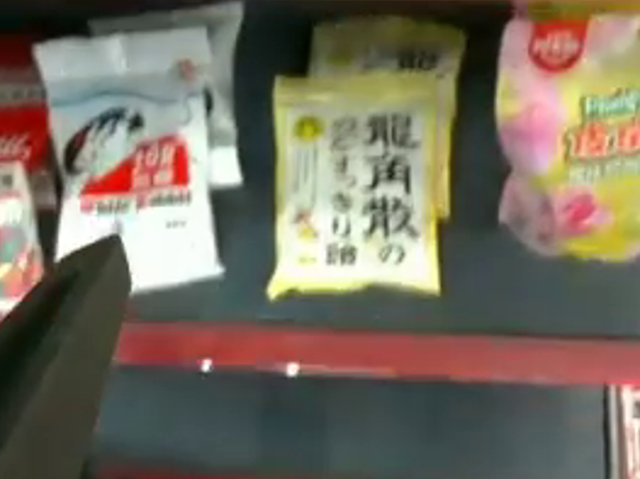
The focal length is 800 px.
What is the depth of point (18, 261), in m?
0.626
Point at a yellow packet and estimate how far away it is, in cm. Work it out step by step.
Position in the image: (356, 183)
Endpoints: (354, 291), (357, 77)
Size in the image = √((357 - 354)² + (291 - 77)²) = 214 px
Actual size ≈ 17.8 cm
Depth = focal length · actual size / size in the image = 800 · 17.8 / 214 = 66.5 cm
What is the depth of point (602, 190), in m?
0.556
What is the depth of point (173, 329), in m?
0.627
